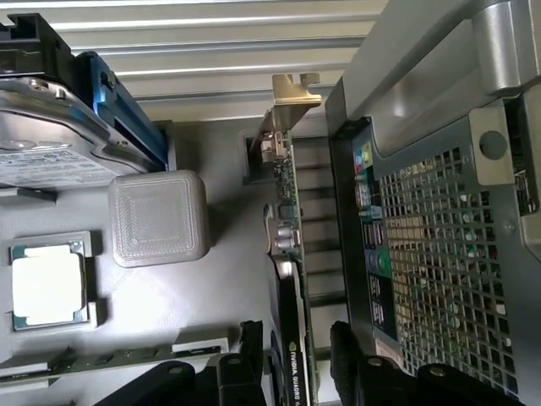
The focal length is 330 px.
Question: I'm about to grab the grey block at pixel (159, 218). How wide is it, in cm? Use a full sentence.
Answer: The grey block at pixel (159, 218) is approximately 2.9 cm in width.

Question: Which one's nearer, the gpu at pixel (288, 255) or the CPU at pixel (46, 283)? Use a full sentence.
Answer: From the camera's viewpoint, the closer of the gpu at pixel (288, 255) and the CPU at pixel (46, 283) is the gpu.

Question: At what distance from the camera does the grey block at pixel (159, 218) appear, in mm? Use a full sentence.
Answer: In camera coordinates, the grey block at pixel (159, 218) has a depth of 102 mm.

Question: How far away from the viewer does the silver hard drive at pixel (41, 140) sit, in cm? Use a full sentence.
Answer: From the viewpoint of this photo, the silver hard drive at pixel (41, 140) is 12.8 cm away.

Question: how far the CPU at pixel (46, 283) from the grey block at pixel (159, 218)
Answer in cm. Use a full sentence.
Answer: The Euclidean distance from the CPU at pixel (46, 283) to the grey block at pixel (159, 218) measures 16.6 cm.

